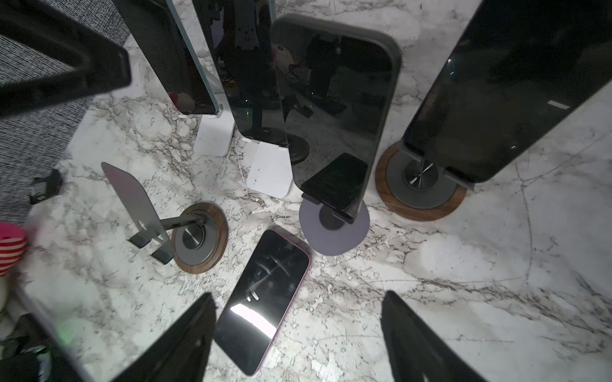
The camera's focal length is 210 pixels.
[request] Panning which way, left or right, would be sensible if you want the grey stand @ column 196, row 224 centred in the shot?
1: left 2: right
[reply] 1
[request] Was the camera aimed too far right to have the grey stand @ column 196, row 224 centred?
1: yes 2: no
[reply] 1
